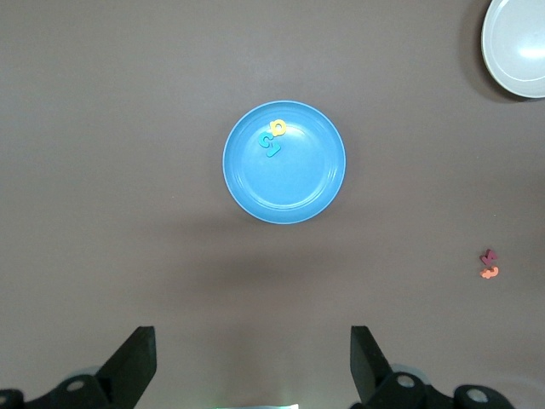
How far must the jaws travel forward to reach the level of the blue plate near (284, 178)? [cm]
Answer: 40
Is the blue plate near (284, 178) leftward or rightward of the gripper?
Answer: right
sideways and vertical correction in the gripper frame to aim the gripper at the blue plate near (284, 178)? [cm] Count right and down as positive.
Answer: [3, -8]
